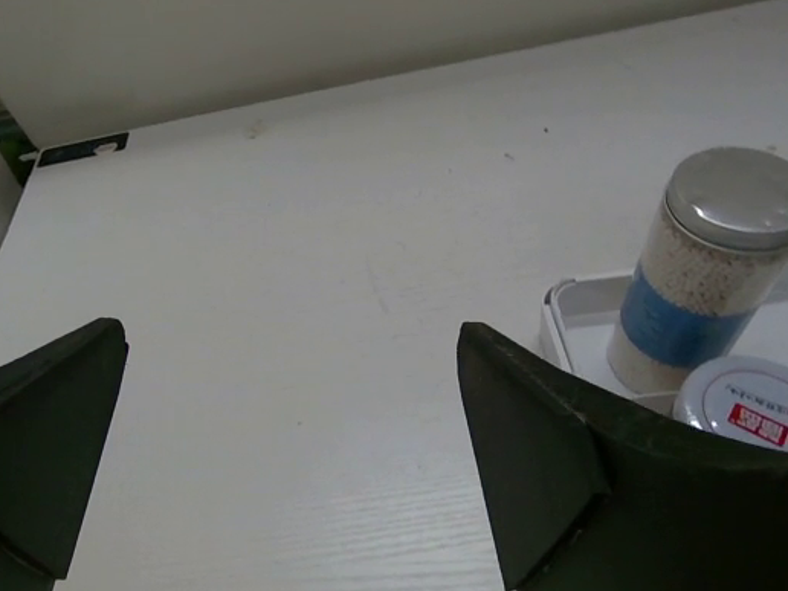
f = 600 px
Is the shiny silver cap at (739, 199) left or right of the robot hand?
right
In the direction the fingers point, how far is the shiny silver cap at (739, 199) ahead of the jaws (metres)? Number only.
0.11
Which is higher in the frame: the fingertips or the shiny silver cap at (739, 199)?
the shiny silver cap at (739, 199)
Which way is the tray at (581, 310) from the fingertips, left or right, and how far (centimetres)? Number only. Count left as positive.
-19
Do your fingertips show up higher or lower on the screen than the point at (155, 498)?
higher
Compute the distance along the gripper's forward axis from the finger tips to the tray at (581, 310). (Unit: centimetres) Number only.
15
